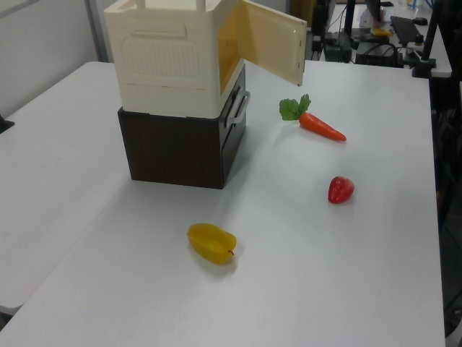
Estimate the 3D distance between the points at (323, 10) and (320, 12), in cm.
0.8
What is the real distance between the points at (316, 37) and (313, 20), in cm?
4.5
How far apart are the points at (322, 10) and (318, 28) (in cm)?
12.9
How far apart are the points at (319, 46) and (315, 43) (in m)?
0.01
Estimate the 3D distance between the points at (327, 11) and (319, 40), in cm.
6.7
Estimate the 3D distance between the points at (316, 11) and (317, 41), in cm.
7.1
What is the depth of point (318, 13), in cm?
99.1
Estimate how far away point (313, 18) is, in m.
1.00
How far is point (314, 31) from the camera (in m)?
1.01
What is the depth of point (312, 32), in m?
1.01
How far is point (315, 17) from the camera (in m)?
1.00
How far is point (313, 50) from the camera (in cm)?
105.4
